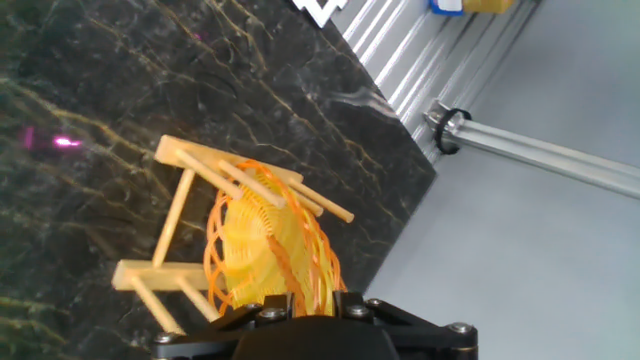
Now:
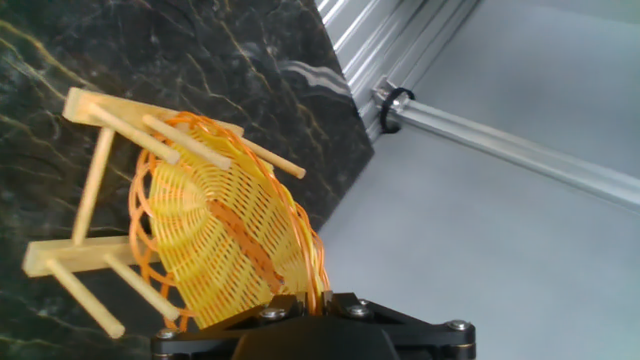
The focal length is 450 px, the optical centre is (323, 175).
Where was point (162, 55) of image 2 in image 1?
[210, 118]
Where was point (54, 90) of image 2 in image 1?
[121, 161]
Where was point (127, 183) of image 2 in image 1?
[191, 229]
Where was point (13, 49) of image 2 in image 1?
[85, 134]
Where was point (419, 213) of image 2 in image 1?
[495, 231]
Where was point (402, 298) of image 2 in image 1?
[481, 321]
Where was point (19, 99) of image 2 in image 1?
[94, 172]
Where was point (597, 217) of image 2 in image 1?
out of view
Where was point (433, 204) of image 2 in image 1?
[509, 221]
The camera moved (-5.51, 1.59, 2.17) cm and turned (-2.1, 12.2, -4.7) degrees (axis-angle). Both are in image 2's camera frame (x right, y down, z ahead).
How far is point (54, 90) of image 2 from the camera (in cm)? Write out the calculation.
Match in image 1: (121, 161)
Lens distortion: small
With the camera's turn undone = (121, 161) rotated by (2.1, -12.2, 4.7) degrees = (-6, 118)
Disparity in x = -6 - 54 = -60 px
Pixels from centre = -6 - 323 = -329 px
Depth = (focal length * move right - pixels from centre * move ahead) / disparity = (450 * (-5.51) - (-329) * 2.17) / (-60) = (-2479.5 - (-713.93)) / (-60) = -1765.57 / (-60) = 29.4 cm
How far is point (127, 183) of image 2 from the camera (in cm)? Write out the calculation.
Match in image 1: (191, 229)
Lens distortion: small
With the camera's turn undone = (191, 229) rotated by (2.1, -12.2, 4.7) degrees = (75, 200)
Disparity in x = 75 - 127 = -52 px
Pixels from centre = 75 - 323 = -248 px
Depth = (focal length * move right - pixels from centre * move ahead) / disparity = (450 * (-5.51) - (-248) * 2.17) / (-52) = (-2479.5 - (-538.16)) / (-52) = -1941.34 / (-52) = 37.3 cm
